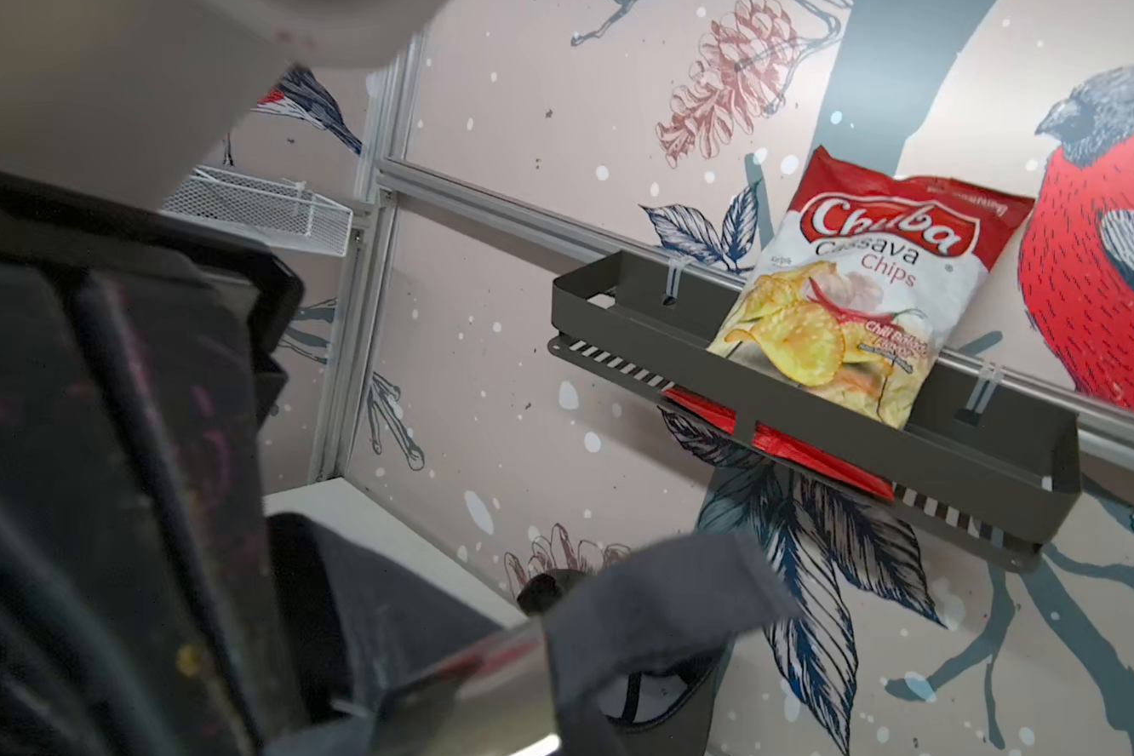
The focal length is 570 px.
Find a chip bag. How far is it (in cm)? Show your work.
Location: (883, 251)
Edge pixels: (780, 226), (957, 321)
Size in the image = sqrt((957 - 780)**2 + (321 - 226)**2) = 201 px
Physical size ~ 16.1 cm
Depth = focal length * physical size / size in the image = 570 * 16.1 / 201 = 45.7 cm
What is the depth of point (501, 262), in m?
0.732
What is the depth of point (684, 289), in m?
0.559
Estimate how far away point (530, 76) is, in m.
0.687
